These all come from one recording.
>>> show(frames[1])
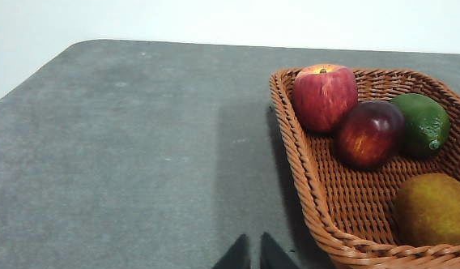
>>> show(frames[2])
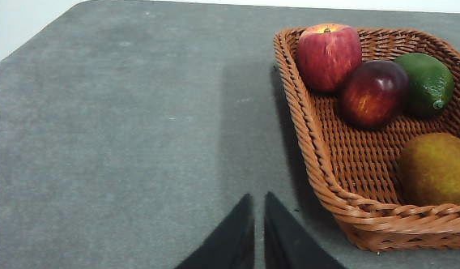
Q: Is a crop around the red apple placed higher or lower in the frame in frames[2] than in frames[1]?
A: Higher
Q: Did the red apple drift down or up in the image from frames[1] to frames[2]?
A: Up
